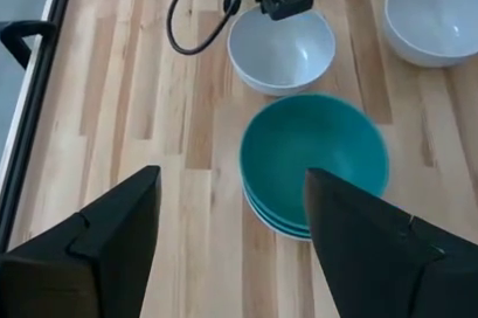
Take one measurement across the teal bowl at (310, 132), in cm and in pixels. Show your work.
Actual size ≈ 15.6 cm
Edge pixels: (246, 188), (374, 126)
Size in the image = √((374 - 246)² + (188 - 126)²) = 142 px
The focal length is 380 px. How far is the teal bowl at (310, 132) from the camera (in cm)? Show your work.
Distance from the camera = focal length · actual size / size in the image = 380 · 15.6 / 142 = 41.7 cm
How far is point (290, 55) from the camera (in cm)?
59.2
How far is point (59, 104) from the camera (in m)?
0.614
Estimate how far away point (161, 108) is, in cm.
59.9
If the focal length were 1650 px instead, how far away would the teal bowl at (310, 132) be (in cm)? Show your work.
Distance from the camera = focal length · actual size / size in the image = 1650 · 15.6 / 142 = 181.3 cm
